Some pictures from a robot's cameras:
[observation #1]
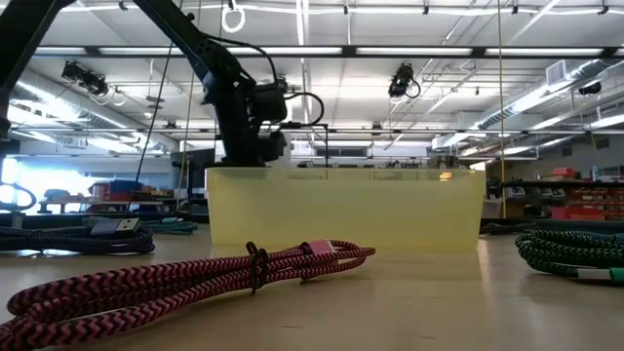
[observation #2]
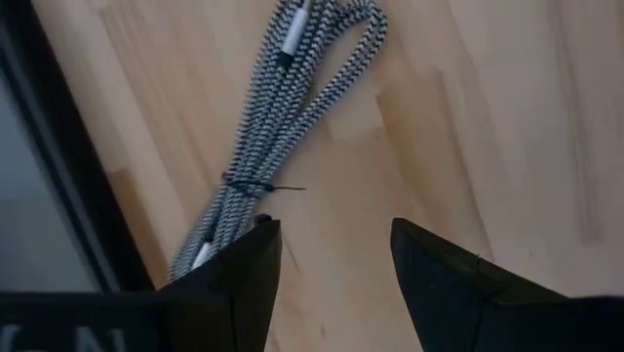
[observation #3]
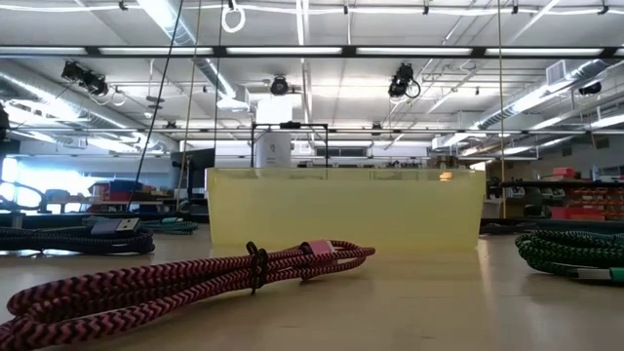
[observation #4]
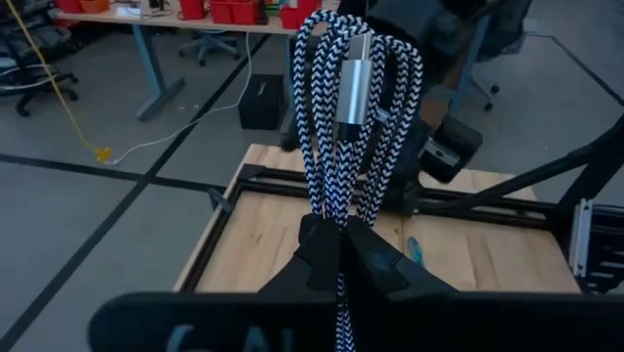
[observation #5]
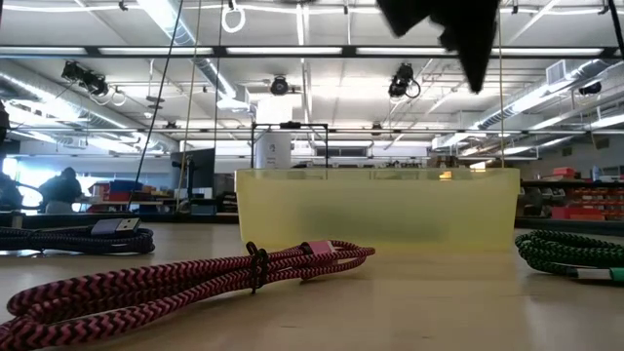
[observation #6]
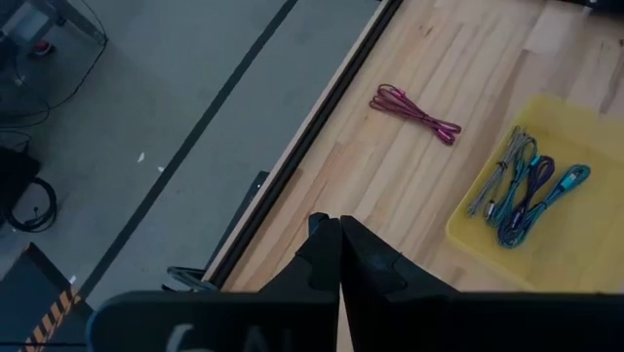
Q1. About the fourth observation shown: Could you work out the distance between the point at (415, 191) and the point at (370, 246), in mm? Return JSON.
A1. {"answer_mm": 668}

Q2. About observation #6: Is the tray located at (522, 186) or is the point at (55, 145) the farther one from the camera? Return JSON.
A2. {"answer": "point at (55, 145)"}

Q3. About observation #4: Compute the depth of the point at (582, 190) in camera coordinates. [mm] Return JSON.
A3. {"answer_mm": 625}

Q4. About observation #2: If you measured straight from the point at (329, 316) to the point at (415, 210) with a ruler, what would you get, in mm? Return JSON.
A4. {"answer_mm": 68}

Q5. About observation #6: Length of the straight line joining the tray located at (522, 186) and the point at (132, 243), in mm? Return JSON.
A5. {"answer_mm": 1707}

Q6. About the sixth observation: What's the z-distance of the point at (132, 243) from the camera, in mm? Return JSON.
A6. {"answer_mm": 1598}

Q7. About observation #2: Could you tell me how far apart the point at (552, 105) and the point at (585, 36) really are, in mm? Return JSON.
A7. {"answer_mm": 23}

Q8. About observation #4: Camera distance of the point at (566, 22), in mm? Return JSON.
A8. {"answer_mm": 4231}

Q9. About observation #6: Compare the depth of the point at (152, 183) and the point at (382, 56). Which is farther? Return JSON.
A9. {"answer": "point at (152, 183)"}

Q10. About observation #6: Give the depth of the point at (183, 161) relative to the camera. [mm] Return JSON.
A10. {"answer_mm": 1686}

